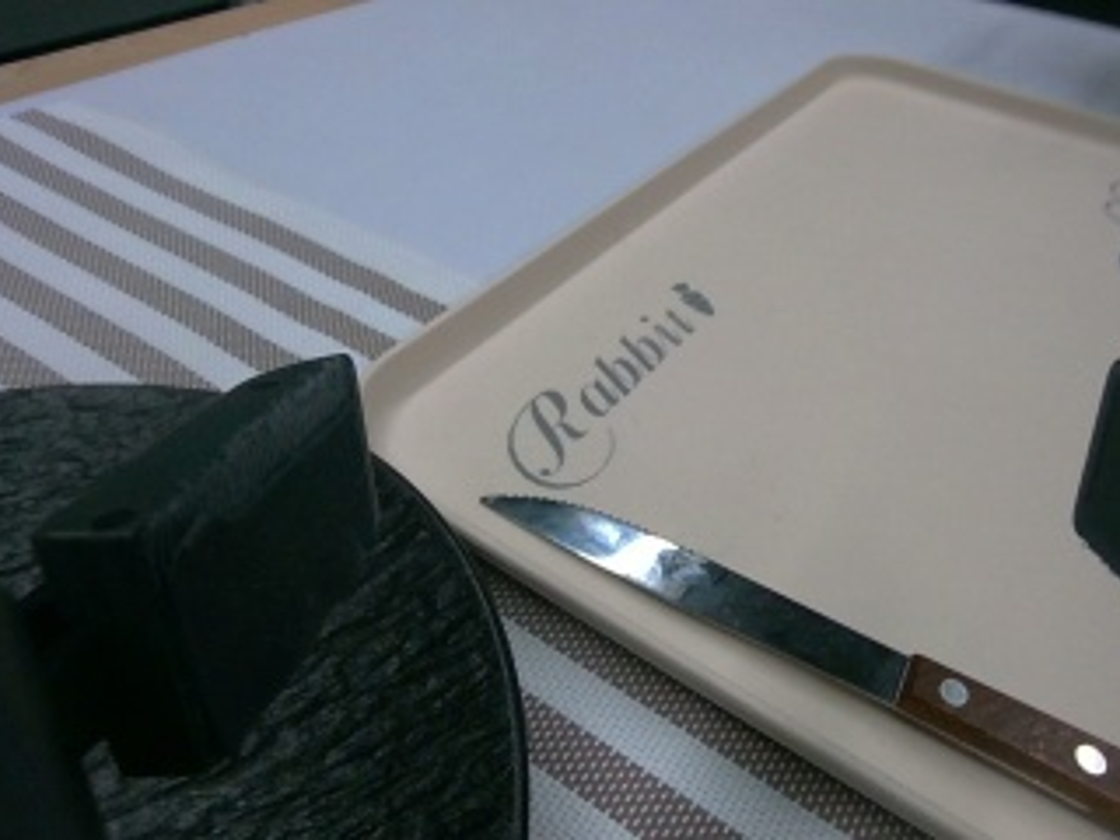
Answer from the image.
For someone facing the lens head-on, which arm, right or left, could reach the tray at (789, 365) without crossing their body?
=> left
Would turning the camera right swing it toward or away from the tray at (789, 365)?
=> toward
